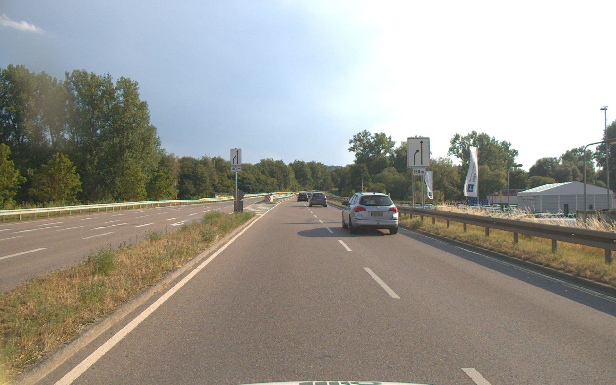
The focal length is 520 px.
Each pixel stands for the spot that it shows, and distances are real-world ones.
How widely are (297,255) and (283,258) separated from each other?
72cm

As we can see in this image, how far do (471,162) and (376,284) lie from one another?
1421 inches

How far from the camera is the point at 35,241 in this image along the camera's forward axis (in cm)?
1817

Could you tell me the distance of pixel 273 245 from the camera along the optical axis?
14.7 meters

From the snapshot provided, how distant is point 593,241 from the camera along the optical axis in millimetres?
9648

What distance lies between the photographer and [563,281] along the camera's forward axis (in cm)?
907

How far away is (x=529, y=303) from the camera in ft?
23.9

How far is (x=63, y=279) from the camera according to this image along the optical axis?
7.70 meters

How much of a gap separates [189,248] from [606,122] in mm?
42572

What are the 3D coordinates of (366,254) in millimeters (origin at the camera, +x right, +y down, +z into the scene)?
(1326, 1537, 12867)

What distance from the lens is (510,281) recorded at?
9.07 meters

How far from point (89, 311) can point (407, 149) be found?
963 inches

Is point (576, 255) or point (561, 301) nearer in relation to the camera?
point (561, 301)

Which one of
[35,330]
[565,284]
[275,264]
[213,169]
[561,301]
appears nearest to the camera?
[35,330]

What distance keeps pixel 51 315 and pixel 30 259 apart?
26.5 ft

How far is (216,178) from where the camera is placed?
28.7 m

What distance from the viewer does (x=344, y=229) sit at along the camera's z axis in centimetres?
2118

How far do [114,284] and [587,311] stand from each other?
6.39 meters

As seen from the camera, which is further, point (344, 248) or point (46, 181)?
point (46, 181)

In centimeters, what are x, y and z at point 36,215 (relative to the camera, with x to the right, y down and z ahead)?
(-2208, 197, 4134)

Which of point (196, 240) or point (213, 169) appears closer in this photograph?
point (196, 240)

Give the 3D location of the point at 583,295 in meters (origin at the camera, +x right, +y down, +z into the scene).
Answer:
(4.10, 1.53, 7.84)

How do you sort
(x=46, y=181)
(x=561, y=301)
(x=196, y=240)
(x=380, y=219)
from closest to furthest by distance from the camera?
(x=561, y=301), (x=196, y=240), (x=380, y=219), (x=46, y=181)
